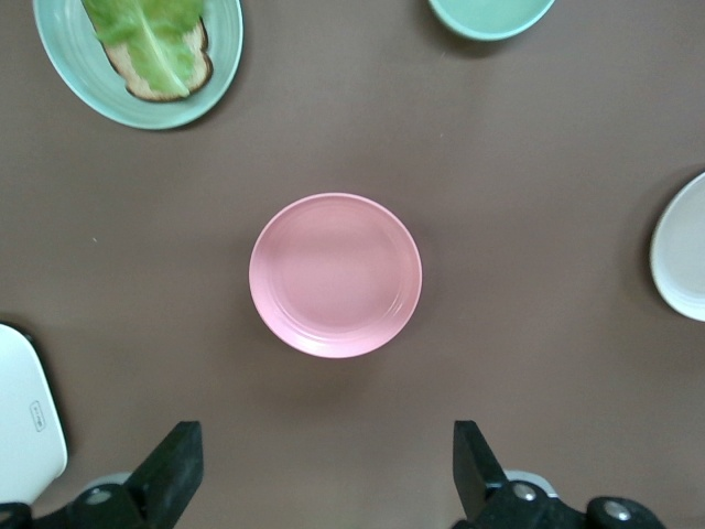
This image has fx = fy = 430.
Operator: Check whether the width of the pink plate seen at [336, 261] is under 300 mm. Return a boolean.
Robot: true
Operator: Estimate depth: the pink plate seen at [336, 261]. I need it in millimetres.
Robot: 510 mm
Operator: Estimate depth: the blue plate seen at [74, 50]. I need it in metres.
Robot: 0.437 m
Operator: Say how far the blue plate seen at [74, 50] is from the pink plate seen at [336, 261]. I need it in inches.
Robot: 13.9 in
